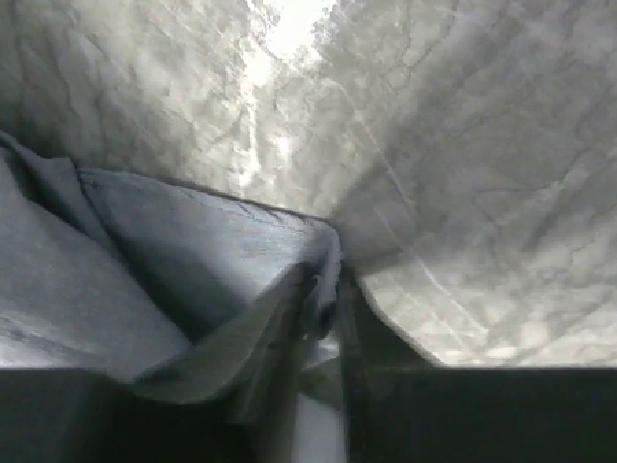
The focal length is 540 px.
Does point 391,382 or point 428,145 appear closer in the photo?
point 391,382

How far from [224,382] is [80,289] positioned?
0.084 m

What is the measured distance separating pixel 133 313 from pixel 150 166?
1.63 inches

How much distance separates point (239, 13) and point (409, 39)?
35mm

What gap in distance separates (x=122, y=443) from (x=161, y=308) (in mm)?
146

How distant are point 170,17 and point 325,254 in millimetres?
70

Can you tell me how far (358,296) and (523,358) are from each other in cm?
6.4

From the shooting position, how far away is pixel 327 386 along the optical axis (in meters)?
0.184

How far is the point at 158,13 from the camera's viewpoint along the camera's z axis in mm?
115

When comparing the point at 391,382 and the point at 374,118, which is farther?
the point at 374,118

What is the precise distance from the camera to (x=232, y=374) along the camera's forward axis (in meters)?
0.076

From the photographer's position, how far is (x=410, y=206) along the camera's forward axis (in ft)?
0.411

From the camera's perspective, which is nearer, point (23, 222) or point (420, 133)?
point (420, 133)

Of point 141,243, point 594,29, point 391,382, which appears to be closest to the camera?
point 391,382

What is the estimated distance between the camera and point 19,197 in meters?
0.138

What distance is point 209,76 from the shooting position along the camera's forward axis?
0.400 feet

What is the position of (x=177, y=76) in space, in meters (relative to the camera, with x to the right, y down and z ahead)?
(-0.030, -0.036, 0.126)

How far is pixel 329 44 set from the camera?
4.08 inches

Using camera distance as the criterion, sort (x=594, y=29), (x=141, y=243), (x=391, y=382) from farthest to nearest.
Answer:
(x=141, y=243)
(x=594, y=29)
(x=391, y=382)

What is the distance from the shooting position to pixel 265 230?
0.149 metres

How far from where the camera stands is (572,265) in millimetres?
118

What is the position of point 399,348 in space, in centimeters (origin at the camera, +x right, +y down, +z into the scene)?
(1.5, 1.9, 8.7)

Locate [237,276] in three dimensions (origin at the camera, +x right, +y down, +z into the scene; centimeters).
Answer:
(-2.1, 1.3, 16.1)
